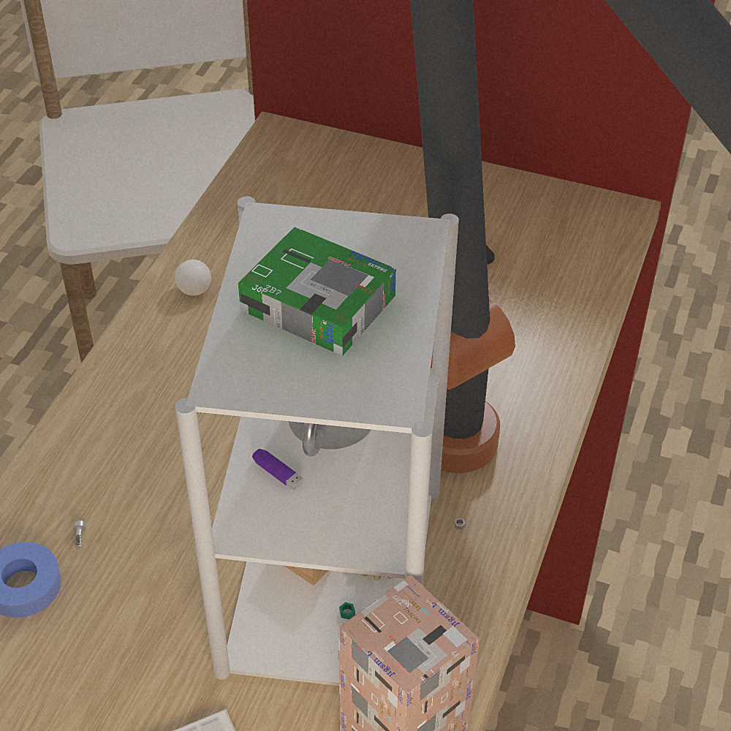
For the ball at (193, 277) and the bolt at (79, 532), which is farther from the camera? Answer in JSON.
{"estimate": "ball"}

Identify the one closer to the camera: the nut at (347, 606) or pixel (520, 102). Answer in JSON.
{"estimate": "nut at (347, 606)"}

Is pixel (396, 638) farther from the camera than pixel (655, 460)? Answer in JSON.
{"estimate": false}

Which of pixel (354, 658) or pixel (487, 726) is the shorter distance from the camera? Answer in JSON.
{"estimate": "pixel (354, 658)"}

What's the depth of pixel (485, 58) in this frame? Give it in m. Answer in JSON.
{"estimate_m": 1.57}

